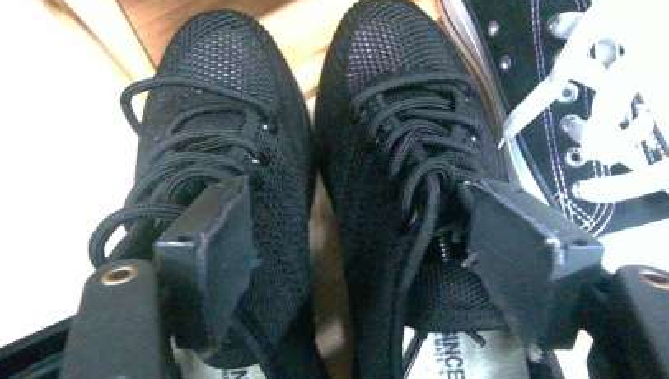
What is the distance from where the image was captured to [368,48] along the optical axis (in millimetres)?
191

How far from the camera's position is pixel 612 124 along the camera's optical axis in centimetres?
16.6

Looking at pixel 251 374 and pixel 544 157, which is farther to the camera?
pixel 544 157

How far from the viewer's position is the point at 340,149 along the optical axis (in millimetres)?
189

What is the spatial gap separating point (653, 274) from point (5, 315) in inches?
11.67

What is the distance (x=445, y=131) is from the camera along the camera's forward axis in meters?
0.163

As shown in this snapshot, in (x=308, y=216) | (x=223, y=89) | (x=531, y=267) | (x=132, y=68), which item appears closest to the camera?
(x=531, y=267)

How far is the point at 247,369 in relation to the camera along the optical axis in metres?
0.156

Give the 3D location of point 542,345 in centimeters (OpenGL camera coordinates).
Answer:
(4.4, -3.3, -7.5)

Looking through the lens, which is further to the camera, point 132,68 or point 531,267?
point 132,68

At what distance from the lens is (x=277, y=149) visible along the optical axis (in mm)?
177

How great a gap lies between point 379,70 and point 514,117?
0.077 metres

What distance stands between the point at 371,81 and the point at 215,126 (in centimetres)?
8.1

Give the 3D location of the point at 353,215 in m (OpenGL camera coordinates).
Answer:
(0.009, -0.012, -0.174)

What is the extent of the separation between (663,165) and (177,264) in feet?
0.664

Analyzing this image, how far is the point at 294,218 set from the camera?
176mm

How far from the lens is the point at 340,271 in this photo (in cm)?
20.7

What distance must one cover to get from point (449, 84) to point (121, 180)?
21.0 cm

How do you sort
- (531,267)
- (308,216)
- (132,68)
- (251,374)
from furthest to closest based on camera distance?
(132,68) > (308,216) > (251,374) > (531,267)

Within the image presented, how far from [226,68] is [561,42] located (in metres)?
0.166

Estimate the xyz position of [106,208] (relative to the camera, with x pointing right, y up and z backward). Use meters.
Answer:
(-0.147, -0.012, -0.227)

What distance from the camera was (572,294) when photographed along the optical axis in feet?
0.234

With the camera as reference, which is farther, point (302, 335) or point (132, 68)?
point (132, 68)
